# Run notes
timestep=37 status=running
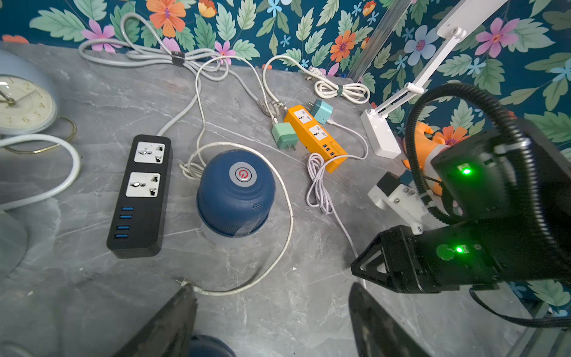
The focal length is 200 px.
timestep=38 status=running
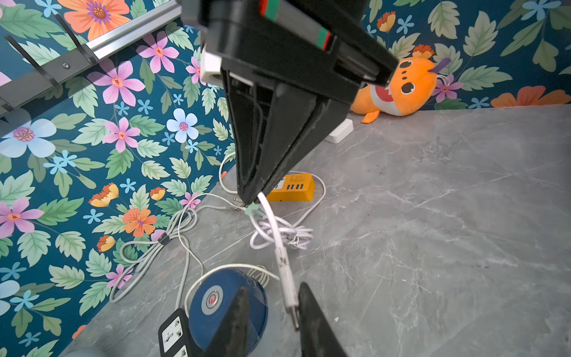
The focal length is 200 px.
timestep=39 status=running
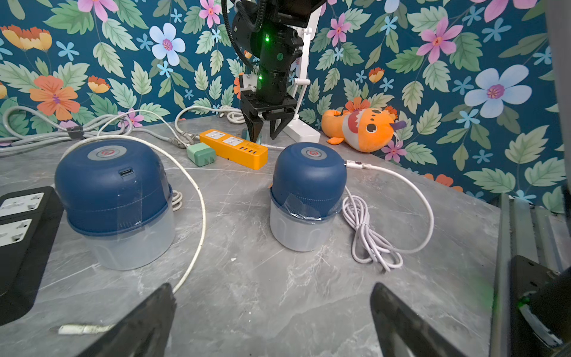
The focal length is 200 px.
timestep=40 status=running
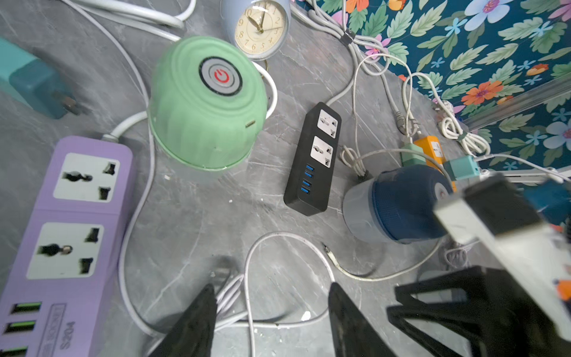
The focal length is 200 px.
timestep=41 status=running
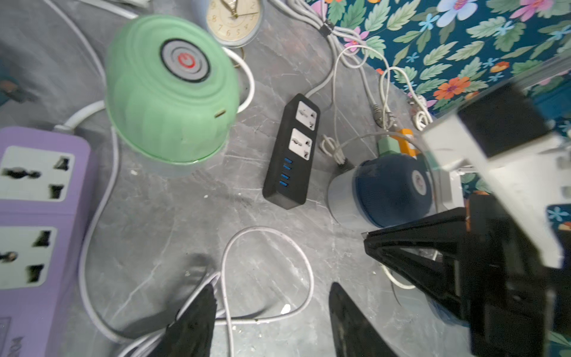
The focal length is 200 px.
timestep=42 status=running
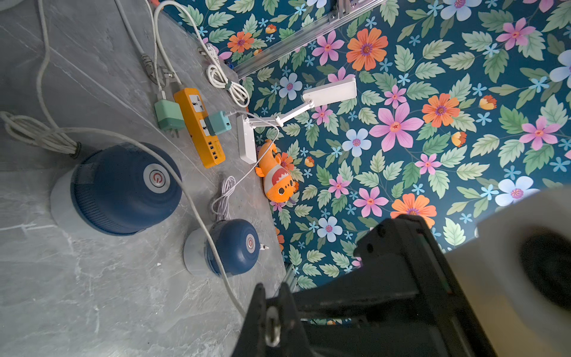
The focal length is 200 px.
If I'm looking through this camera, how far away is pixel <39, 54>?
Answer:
23.1 cm
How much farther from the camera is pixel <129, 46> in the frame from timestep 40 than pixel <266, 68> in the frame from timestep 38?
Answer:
15.0 cm
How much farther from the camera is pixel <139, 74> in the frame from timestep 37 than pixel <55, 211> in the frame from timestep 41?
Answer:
25.8 cm
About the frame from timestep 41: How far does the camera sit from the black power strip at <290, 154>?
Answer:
25.8 cm
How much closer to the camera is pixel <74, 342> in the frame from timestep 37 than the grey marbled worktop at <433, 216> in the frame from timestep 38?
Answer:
11.0 cm
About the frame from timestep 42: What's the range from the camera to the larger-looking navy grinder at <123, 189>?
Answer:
17.4 cm
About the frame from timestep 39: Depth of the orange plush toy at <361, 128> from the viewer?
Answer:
50.4 cm
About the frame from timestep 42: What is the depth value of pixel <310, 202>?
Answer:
74.4 cm
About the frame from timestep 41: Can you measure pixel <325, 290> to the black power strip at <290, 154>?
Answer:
17.5 cm
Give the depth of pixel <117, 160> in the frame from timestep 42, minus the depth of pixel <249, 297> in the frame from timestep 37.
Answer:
-7.8 cm
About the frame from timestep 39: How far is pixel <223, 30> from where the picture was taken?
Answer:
58.5 cm
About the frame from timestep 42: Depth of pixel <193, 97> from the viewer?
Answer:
42.5 cm
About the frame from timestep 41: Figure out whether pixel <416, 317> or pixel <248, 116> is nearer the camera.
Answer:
Pixel <248, 116>
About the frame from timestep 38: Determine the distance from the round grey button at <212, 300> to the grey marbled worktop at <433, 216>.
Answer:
32.6 cm
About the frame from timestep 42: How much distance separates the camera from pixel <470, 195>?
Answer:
58.0 cm
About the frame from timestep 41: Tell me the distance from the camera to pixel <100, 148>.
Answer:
18.0 cm
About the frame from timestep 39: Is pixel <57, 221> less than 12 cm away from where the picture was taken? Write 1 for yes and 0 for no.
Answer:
0
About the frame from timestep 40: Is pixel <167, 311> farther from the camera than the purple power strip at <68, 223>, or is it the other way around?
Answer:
Pixel <167, 311>
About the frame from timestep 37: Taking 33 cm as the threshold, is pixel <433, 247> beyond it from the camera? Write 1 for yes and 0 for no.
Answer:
0
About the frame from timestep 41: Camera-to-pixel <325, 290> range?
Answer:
26.5 cm
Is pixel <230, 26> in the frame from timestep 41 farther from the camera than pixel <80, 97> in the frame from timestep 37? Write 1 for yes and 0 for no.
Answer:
0
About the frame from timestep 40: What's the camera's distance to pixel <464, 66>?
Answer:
51.5 cm
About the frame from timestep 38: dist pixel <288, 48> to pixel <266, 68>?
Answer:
1.1 cm
